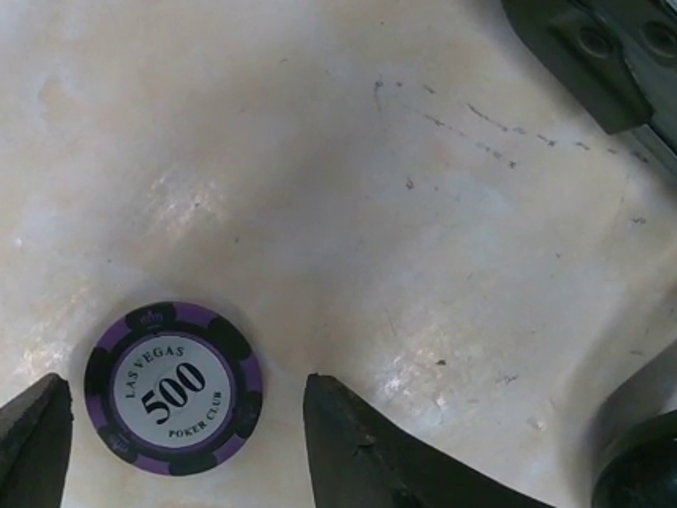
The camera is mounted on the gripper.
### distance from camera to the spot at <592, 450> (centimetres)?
approx. 16.1 cm

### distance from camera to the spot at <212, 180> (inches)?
approx. 5.7 in

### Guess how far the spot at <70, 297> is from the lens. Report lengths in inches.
approx. 5.6 in

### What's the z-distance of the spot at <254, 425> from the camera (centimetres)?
approx. 15.0 cm

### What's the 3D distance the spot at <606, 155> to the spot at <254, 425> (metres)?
approx. 0.093 m

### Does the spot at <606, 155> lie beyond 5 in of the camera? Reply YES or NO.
YES

